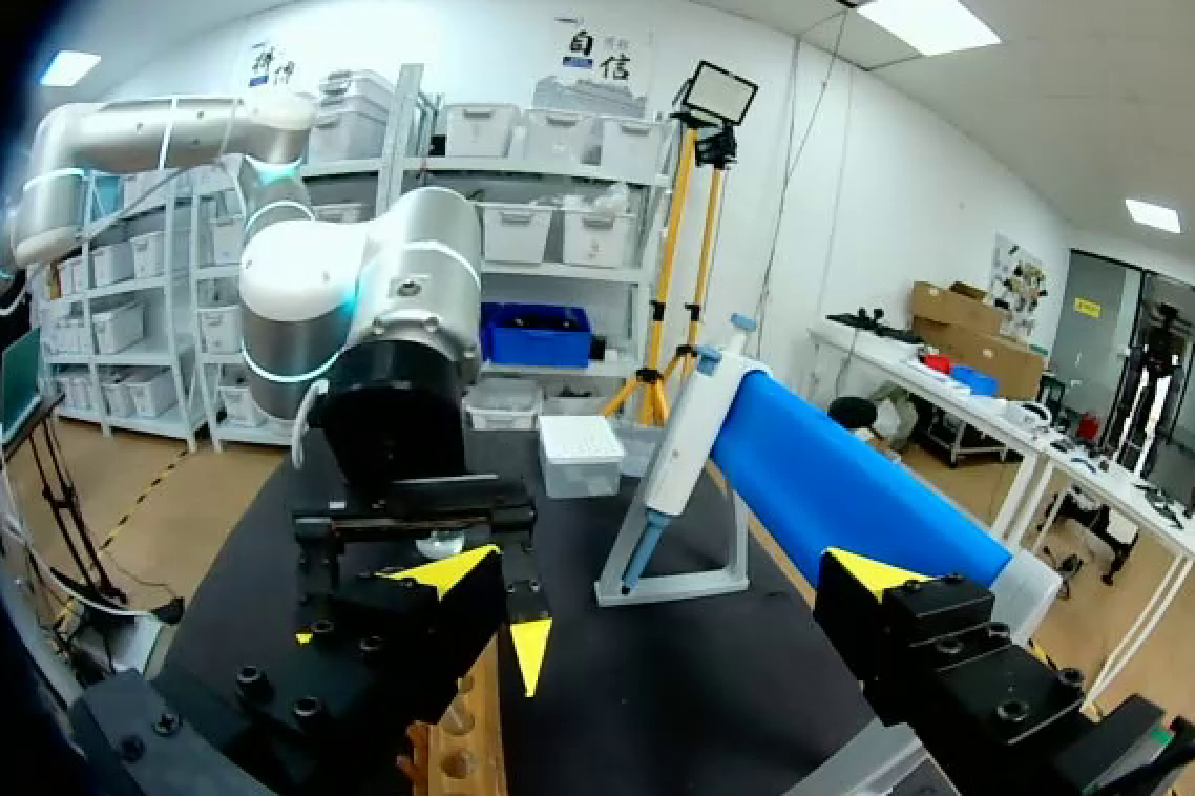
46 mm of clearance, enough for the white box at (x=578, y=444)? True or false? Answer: false
